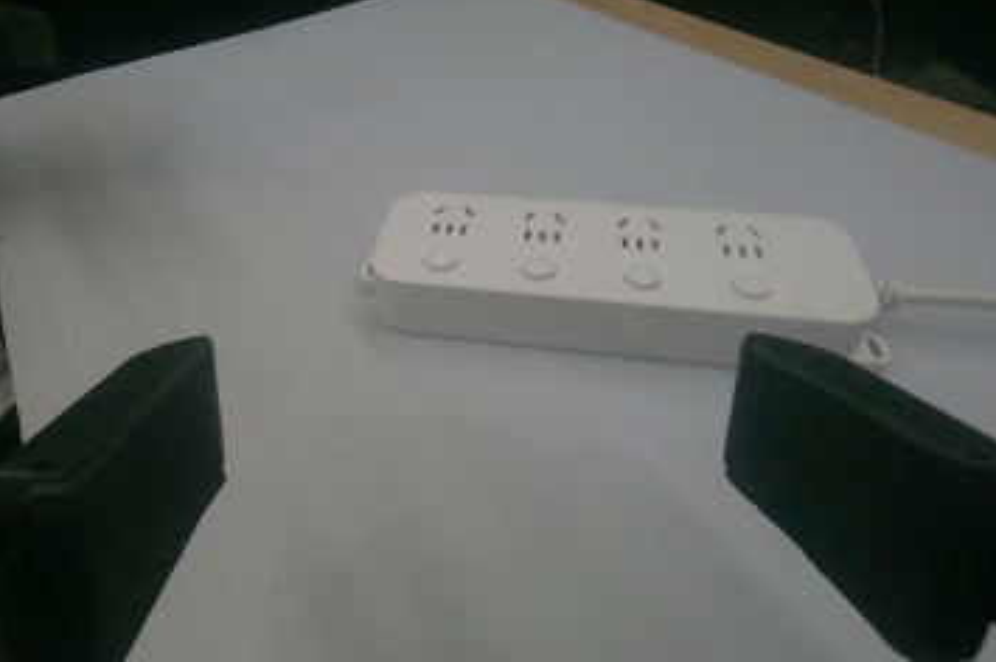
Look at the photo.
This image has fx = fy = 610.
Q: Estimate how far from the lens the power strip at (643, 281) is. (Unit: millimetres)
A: 247 millimetres
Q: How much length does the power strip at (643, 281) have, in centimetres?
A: 20.0 centimetres
